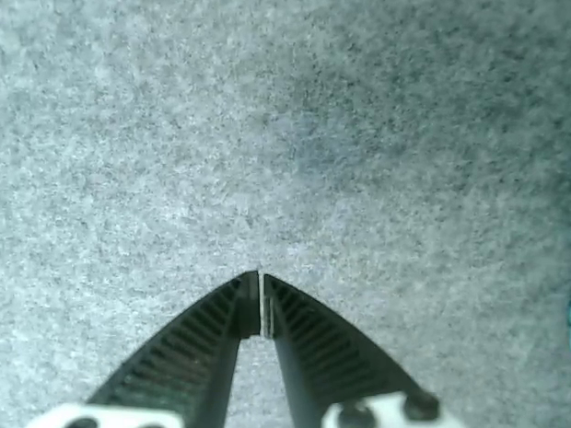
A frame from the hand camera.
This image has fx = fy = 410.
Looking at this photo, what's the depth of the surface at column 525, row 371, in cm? 19.0
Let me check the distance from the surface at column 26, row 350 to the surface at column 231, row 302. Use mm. 133
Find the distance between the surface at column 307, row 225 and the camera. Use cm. 16.6
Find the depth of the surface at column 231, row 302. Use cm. 11.6
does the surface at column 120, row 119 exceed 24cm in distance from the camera No.
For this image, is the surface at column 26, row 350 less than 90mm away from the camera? No.
